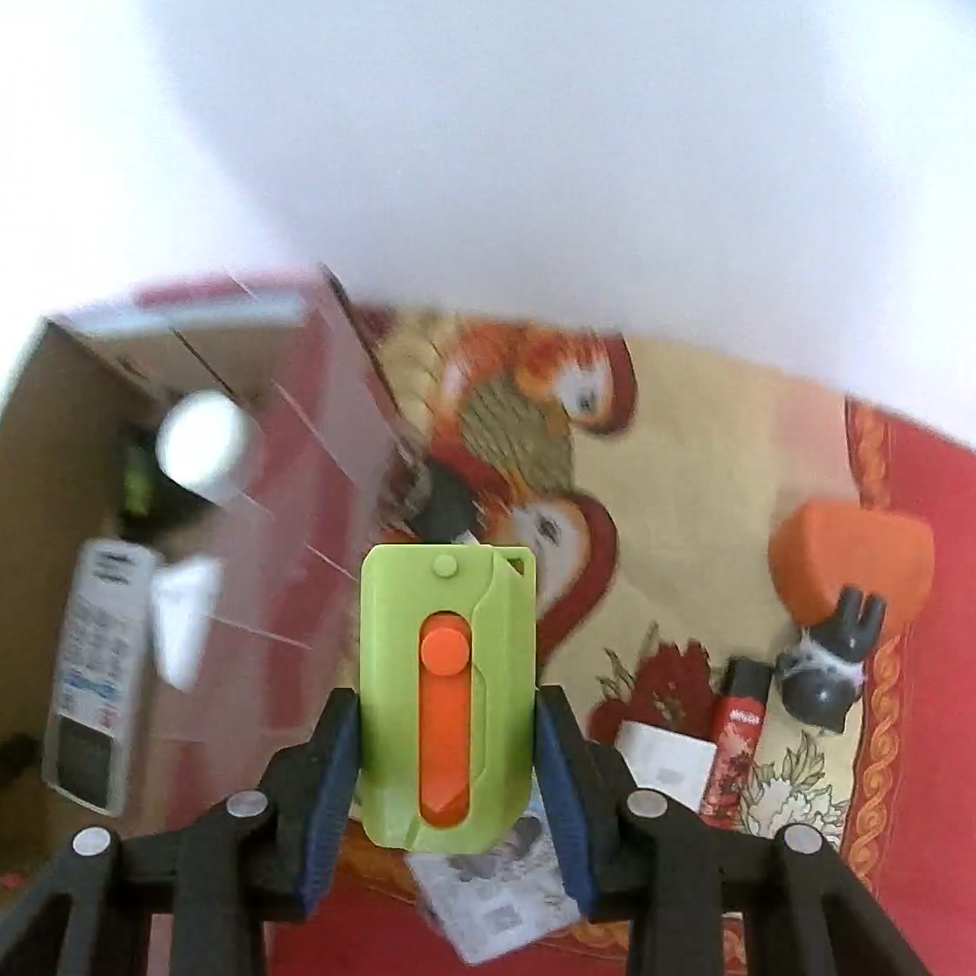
Q: What's the grasp width for the green box cutter located at (449, 702)?
A: About 37 millimetres.
Q: Judging from the image, how far is the green box cutter located at (449, 702) from the black car key located at (446, 508)?
A: About 197 millimetres.
Q: Given the black car key located at (446, 508) and the printed card located at (491, 896), return the one closer to the camera.
A: The printed card.
Q: So how far away from us is the green box cutter located at (449, 702) in this picture?
A: About 109 millimetres.
